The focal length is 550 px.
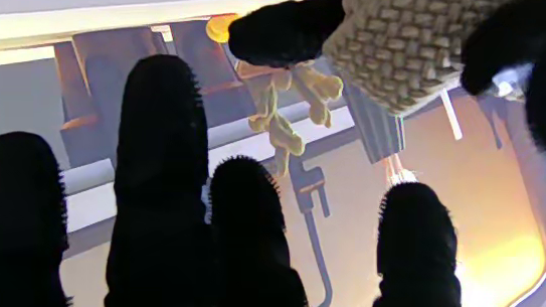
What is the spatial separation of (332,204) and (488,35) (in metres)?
0.47

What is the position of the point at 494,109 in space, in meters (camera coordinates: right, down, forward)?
(0.365, -0.074, 0.915)

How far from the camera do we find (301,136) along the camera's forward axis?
588mm

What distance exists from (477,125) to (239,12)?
0.47 meters

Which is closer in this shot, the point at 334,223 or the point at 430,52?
the point at 430,52

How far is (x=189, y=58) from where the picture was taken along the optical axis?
50.4 centimetres

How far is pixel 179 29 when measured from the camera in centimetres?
50.3

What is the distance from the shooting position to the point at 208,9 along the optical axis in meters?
0.53

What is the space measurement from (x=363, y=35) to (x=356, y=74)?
1.1cm

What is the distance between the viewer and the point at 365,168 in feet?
2.15

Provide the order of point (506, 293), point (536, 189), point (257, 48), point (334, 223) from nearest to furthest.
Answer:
1. point (257, 48)
2. point (334, 223)
3. point (506, 293)
4. point (536, 189)

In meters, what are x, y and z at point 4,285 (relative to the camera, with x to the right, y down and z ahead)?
(-0.050, 0.025, 0.102)

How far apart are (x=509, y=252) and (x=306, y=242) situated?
45.4cm

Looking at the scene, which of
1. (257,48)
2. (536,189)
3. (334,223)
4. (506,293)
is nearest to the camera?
(257,48)

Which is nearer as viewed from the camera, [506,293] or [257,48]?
[257,48]

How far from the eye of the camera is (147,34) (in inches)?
18.82

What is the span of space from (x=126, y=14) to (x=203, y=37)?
81 mm

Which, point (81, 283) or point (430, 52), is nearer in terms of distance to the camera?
point (430, 52)

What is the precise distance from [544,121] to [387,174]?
616mm

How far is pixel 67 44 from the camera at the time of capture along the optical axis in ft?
1.40

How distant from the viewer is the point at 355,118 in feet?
2.16

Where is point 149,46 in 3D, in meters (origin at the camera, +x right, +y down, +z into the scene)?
(-0.109, -0.094, 0.477)

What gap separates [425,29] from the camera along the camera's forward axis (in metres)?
0.15
